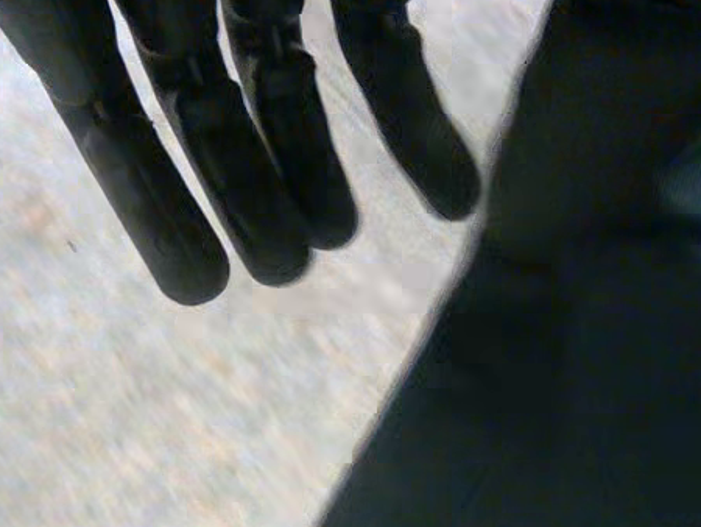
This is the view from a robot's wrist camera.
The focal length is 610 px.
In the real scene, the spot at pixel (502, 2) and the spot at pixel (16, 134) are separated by 0.416 m, point to point.
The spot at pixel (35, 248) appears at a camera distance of 0.458 m.
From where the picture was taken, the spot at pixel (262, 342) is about 0.475 m away.
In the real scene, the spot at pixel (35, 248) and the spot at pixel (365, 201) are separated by 0.255 m, point to point.
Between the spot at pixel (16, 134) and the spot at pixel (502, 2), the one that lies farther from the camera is the spot at pixel (502, 2).
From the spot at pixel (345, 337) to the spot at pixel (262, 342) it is 0.065 m.
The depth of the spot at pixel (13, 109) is 0.468 m.
